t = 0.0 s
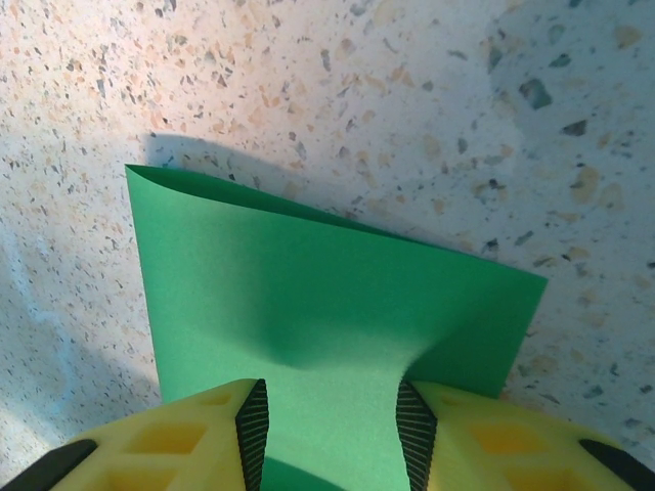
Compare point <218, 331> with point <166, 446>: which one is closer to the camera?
point <166, 446>
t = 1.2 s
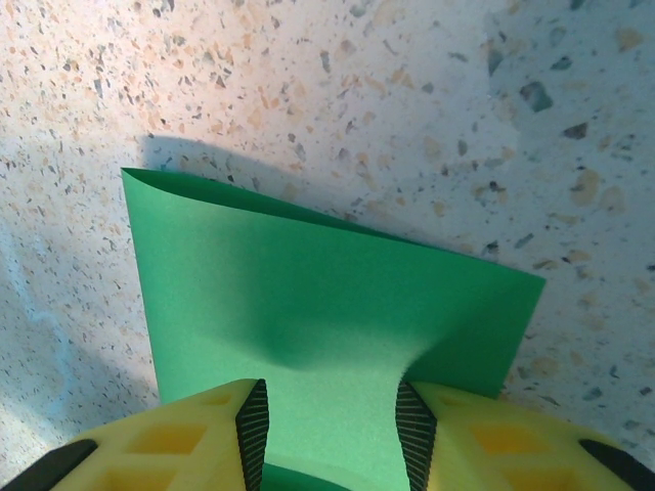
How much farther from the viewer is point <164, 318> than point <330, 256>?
1.4 in
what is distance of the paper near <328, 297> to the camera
3.5 in
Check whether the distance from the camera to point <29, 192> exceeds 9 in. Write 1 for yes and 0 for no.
0
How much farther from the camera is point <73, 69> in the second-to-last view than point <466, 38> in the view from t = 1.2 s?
1.7 in
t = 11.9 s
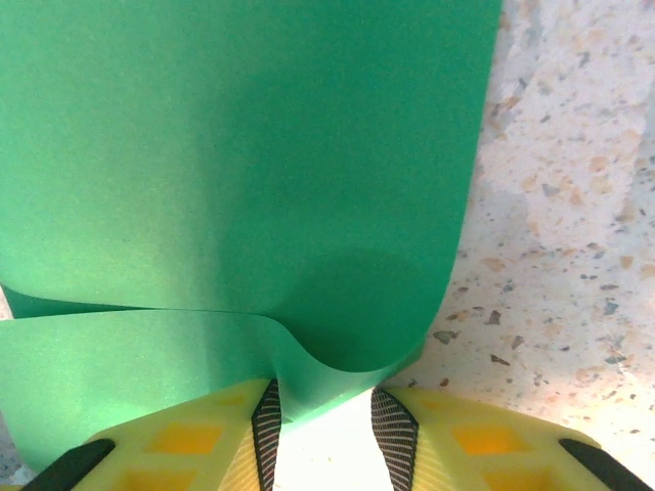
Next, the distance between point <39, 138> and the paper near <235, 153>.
1.5 in
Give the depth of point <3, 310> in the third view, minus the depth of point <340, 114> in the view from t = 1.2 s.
0.8 in
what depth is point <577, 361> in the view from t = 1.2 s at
2.8 in
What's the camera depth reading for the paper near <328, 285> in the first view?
3.4 in
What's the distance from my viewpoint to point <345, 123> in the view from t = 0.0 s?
3.0 in
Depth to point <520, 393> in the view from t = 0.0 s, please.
3.1 in
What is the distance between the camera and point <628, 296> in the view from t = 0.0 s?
2.5 in
